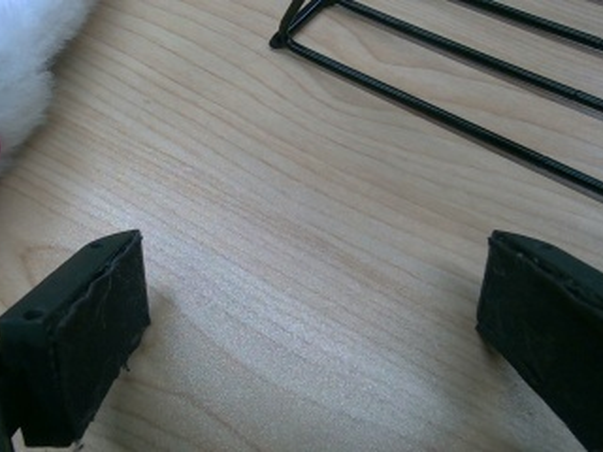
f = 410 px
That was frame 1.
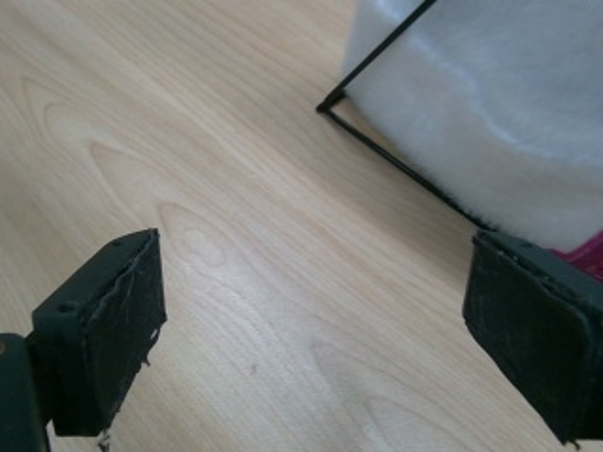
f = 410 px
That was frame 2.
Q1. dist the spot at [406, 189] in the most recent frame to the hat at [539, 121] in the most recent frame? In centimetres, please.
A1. 7.1 centimetres

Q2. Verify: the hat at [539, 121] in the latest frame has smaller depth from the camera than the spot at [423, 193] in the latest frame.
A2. Yes

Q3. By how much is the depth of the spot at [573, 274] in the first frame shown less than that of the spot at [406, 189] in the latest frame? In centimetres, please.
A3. 14.6 centimetres

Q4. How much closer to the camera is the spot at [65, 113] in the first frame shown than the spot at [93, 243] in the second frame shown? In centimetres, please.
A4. 5.3 centimetres

